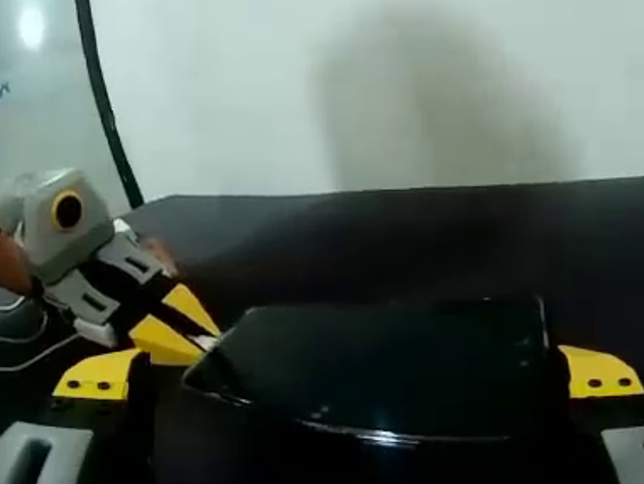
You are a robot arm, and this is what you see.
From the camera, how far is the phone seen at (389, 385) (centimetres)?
10.2 cm.

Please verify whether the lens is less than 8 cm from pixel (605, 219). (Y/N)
N.

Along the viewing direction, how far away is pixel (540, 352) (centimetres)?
8.7 cm.

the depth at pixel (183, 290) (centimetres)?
22.1 cm.

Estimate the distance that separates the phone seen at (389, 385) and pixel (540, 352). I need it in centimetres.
4.6 cm.

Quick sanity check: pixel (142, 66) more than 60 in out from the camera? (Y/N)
N.

